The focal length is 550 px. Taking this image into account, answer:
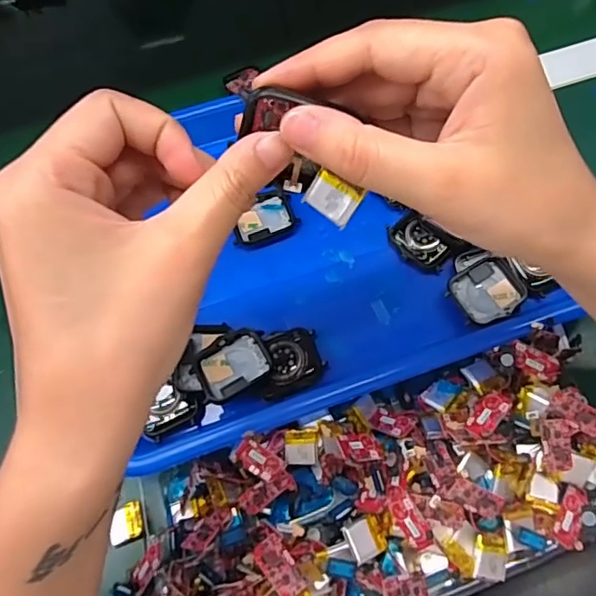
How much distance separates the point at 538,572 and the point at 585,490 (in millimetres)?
226

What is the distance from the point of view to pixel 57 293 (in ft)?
0.514

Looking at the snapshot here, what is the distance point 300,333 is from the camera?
344 mm

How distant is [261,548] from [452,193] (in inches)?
8.12

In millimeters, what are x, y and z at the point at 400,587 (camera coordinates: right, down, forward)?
(53, 141, 289)

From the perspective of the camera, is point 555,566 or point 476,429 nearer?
point 476,429

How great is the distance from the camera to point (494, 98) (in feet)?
0.521

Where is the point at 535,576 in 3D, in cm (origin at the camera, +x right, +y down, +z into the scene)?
(20.5, 23.2, 48.3)

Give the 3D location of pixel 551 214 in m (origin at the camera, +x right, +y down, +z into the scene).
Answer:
(0.084, -0.028, 0.171)

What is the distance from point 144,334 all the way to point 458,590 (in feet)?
0.791

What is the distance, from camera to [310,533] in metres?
0.303

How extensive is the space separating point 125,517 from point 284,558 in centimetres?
10.3

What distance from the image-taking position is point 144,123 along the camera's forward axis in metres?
0.176

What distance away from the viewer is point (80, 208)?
0.530 feet

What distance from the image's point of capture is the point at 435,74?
16.4 centimetres

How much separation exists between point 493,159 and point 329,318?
208 millimetres

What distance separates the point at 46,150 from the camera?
0.160 m

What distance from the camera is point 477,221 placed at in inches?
6.81

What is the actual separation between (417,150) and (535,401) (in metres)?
0.208
